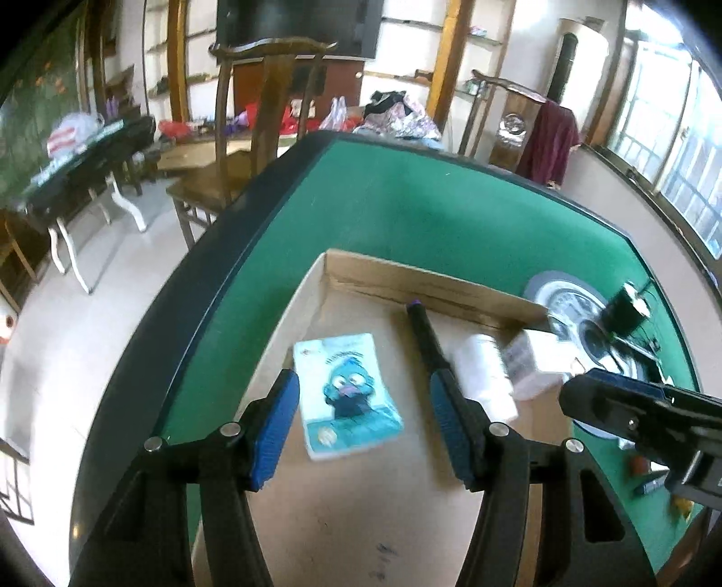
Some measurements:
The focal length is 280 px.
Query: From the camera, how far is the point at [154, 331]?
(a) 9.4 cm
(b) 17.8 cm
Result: (b)
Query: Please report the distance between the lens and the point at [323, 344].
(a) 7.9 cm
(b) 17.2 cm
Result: (b)
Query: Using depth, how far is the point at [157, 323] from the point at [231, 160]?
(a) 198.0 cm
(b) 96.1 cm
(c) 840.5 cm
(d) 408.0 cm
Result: (b)
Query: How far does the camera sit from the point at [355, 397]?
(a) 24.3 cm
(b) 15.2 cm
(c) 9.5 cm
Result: (b)
